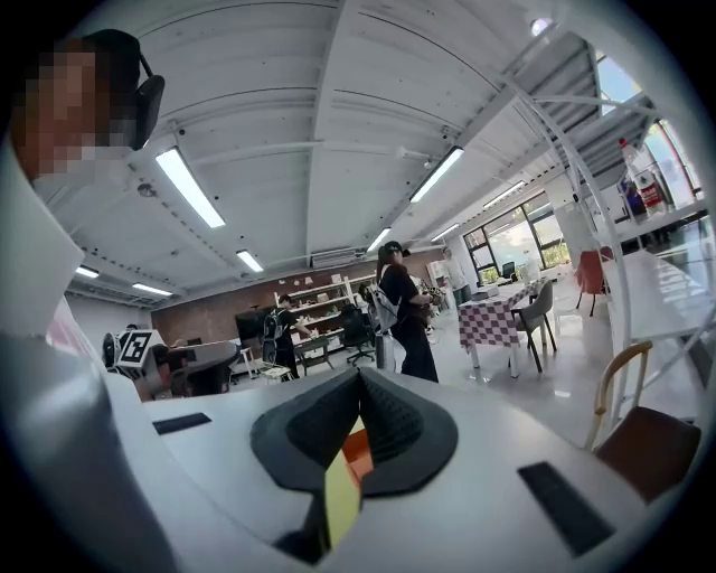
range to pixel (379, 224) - 431.1 centimetres
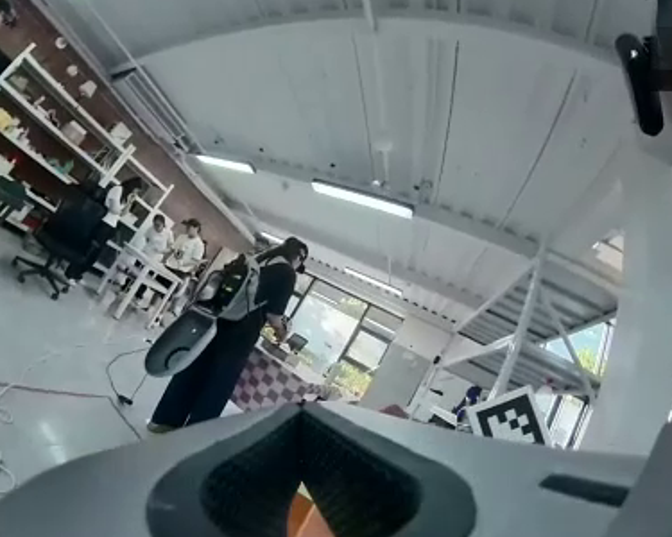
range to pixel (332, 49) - 184.0 centimetres
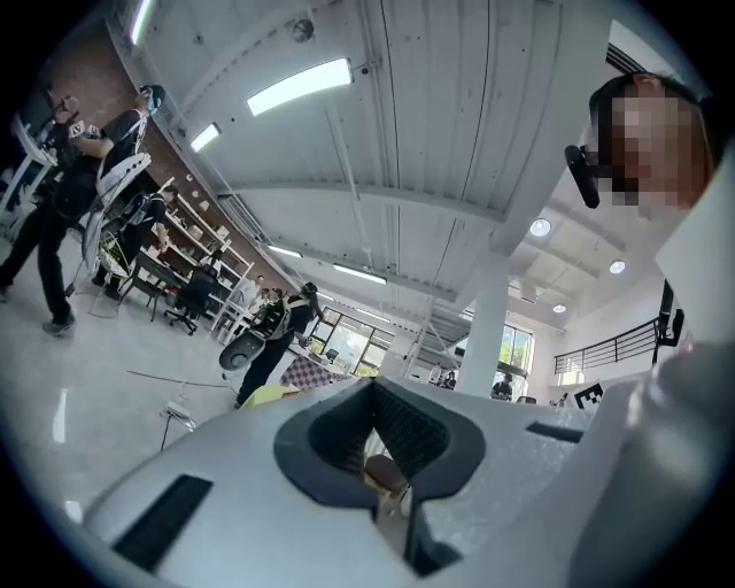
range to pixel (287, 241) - 462.9 centimetres
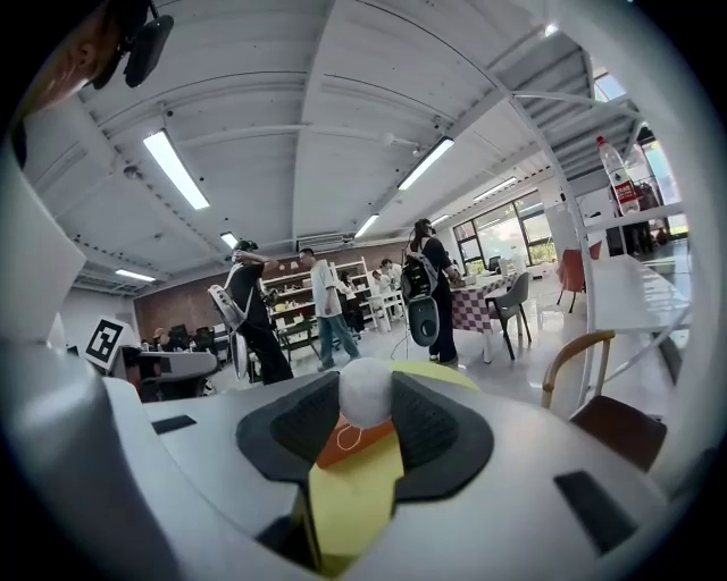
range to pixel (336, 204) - 353.6 centimetres
